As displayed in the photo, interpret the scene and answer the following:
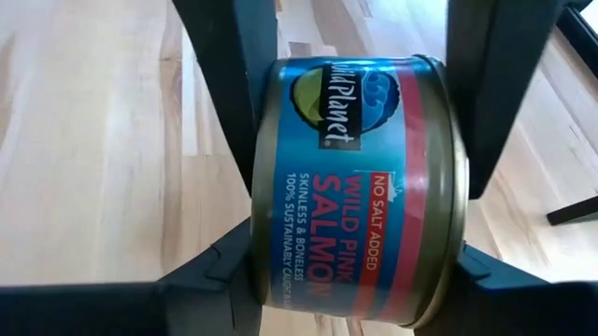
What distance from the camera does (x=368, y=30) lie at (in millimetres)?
310

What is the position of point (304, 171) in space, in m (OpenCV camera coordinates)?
(0.000, 0.001, 0.064)

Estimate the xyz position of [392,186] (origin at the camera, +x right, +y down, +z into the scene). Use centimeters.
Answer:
(1.8, 0.4, 6.3)

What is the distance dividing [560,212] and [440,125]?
0.26 meters

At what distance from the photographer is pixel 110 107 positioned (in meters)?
0.20

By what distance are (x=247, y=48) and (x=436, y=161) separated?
0.153ft

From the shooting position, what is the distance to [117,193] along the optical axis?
0.17 m

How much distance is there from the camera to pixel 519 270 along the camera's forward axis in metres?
0.06

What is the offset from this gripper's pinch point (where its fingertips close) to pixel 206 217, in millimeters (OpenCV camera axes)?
(-70, 11, 71)

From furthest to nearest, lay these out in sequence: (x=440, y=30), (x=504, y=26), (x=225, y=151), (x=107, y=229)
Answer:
1. (x=440, y=30)
2. (x=225, y=151)
3. (x=107, y=229)
4. (x=504, y=26)

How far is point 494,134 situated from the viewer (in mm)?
61

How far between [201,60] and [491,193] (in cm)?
25.8

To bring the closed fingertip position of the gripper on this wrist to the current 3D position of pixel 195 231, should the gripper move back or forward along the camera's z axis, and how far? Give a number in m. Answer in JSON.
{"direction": "forward", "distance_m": 0.066}

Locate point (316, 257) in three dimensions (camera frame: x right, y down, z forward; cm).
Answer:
(0.2, 2.0, 6.7)

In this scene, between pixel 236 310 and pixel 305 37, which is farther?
pixel 305 37

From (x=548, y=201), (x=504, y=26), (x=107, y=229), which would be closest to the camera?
(x=504, y=26)

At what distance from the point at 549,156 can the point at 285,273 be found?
1.080ft

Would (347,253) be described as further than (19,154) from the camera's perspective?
No

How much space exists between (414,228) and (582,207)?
249 millimetres

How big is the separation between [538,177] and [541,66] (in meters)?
0.18

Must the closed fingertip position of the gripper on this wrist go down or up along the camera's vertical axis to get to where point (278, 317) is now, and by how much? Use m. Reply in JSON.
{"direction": "down", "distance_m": 0.063}

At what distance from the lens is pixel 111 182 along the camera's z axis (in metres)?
0.17

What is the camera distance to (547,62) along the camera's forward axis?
374 mm

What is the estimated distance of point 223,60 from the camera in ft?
0.21

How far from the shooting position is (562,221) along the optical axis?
0.24 meters

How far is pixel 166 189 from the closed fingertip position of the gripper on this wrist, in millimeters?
119

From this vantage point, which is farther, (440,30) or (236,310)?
(440,30)
